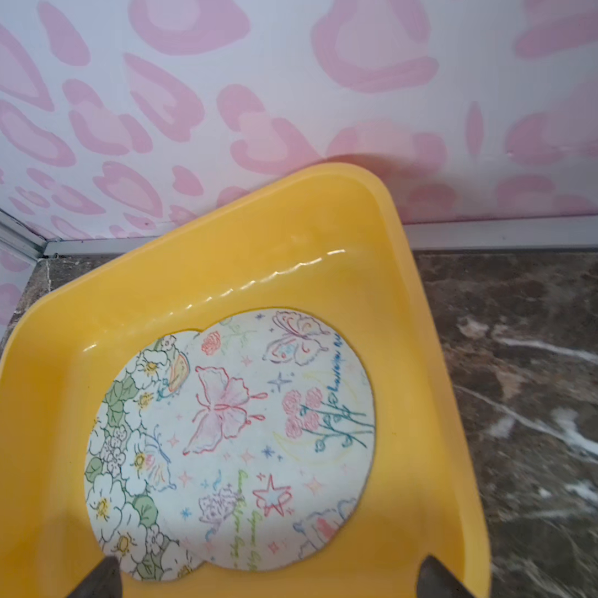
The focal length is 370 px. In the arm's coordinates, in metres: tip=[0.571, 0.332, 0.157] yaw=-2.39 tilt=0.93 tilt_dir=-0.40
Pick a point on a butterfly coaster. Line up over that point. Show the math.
Butterfly coaster: at (255, 431)
Spot straight below the gripper: (383, 506)
Gap right in the picture ~ -0.083 m
Gap up in the picture ~ 0.041 m
Picture right, in the arm's axes = (cos(yaw), sin(yaw)) = (cos(-2.39), sin(-2.39)) = (-0.731, -0.683)
Picture up, in the arm's axes = (-sin(yaw), cos(yaw)) = (0.683, -0.731)
Move = gap right * picture right + gap up * picture up = -0.083 * (-0.731, -0.683) + 0.041 * (0.683, -0.731) = (0.089, 0.027) m
New position = tip + move = (0.571, 0.332) + (0.089, 0.027) = (0.660, 0.359) m
Length of the move = sqrt(0.089**2 + 0.027**2) = 0.093 m
Lined up before the move (within 0.02 m)? 0.093 >= 0.02, so no
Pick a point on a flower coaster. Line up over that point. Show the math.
Flower coaster: at (123, 453)
Spot straight below the gripper: (383, 506)
Gap right in the picture ~ -0.213 m
Gap up in the picture ~ 0.030 m
Picture right, in the arm's axes = (cos(yaw), sin(yaw)) = (cos(-2.39), sin(-2.39)) = (-0.731, -0.683)
Picture up, in the arm's axes = (-sin(yaw), cos(yaw)) = (0.683, -0.731)
Move = gap right * picture right + gap up * picture up = -0.213 * (-0.731, -0.683) + 0.030 * (0.683, -0.731) = (0.176, 0.124) m
New position = tip + move = (0.571, 0.332) + (0.176, 0.124) = (0.747, 0.456) m
Length of the move = sqrt(0.176**2 + 0.124**2) = 0.215 m
Lined up before the move (within 0.02 m)? 0.215 >= 0.02, so no
